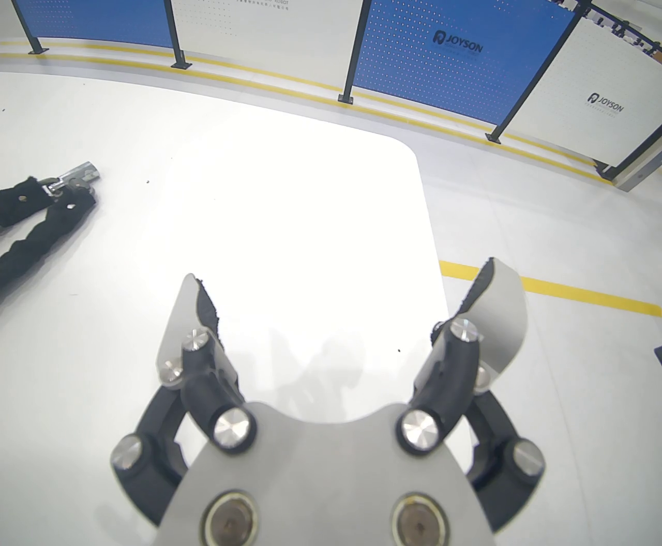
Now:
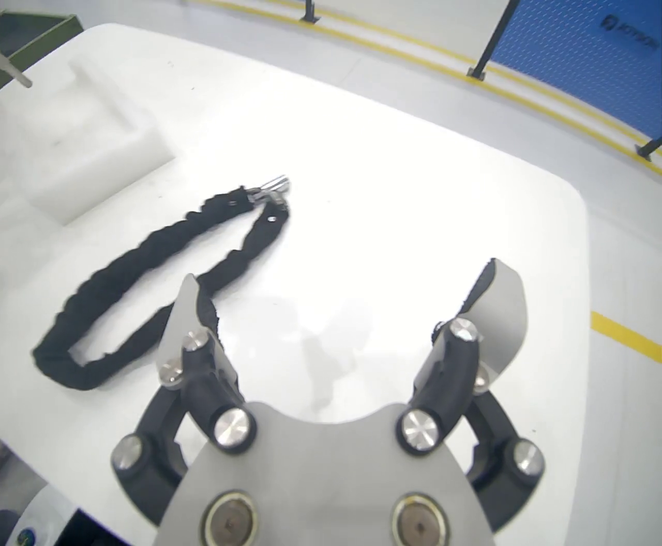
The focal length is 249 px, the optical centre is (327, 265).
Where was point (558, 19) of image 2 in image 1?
[399, 42]
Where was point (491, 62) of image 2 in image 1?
[354, 87]
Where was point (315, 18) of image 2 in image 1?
[187, 64]
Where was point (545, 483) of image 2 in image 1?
hidden
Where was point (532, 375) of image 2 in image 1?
[387, 297]
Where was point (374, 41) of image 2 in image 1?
[249, 80]
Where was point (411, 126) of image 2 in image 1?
[243, 111]
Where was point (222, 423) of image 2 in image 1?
on the gripper
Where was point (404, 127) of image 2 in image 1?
[236, 112]
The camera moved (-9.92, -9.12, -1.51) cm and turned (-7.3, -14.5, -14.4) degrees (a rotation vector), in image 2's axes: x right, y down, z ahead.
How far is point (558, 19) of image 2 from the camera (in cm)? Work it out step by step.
Same point in image 1: (399, 42)
Lens distortion: too large to triangulate
Estimated depth ~ 138.2 cm
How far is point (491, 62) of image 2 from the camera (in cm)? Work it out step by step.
Same point in image 1: (354, 87)
Lens distortion: too large to triangulate
Estimated depth ~ 178.5 cm
